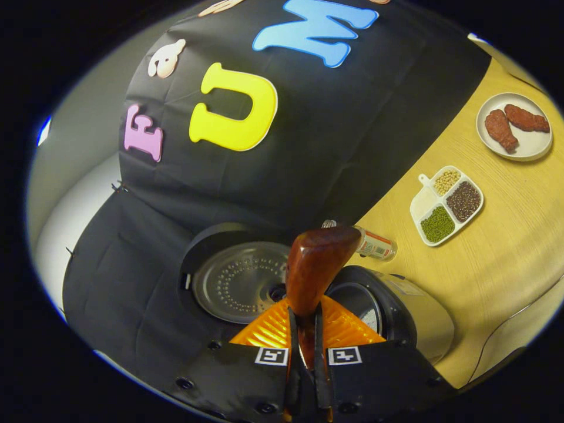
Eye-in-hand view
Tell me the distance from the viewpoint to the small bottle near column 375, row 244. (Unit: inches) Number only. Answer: 13.8
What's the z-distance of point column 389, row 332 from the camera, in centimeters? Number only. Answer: 12.7
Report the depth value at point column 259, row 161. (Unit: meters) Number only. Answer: 0.652
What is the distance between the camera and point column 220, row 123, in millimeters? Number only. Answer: 581
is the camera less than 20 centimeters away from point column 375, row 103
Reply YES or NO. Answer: NO
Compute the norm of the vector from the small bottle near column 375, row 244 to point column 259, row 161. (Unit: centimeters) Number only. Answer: 49.5
